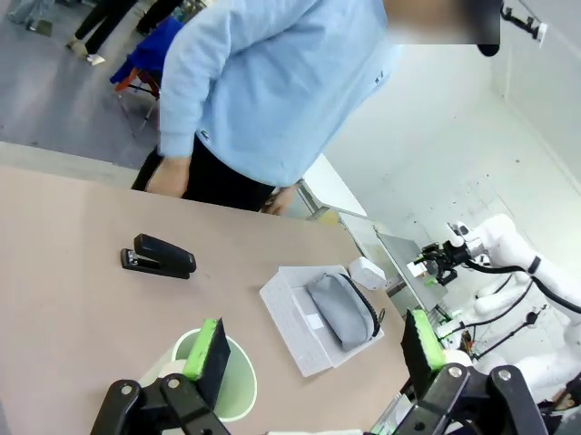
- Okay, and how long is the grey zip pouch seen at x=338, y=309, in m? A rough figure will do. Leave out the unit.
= 0.19
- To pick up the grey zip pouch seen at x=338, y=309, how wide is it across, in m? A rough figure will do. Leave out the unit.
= 0.10
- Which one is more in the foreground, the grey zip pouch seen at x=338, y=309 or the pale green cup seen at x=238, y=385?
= pale green cup
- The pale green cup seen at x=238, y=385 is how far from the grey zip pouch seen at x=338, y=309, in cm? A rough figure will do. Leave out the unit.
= 48
